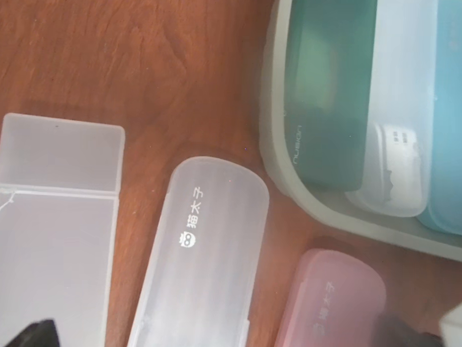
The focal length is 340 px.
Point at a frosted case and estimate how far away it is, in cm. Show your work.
Location: (186, 345)
Edges: (142, 290), (246, 316)
Size in pixels = √((246 − 142)² + (316 − 290)²) = 107 px
Physical size ≈ 7.4 cm
Distance = focal length × physical size ÷ size in pixels = 340 × 7.4 ÷ 107 = 23.5 cm
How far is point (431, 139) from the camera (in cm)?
30.3
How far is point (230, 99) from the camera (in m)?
0.27
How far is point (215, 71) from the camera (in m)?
0.27
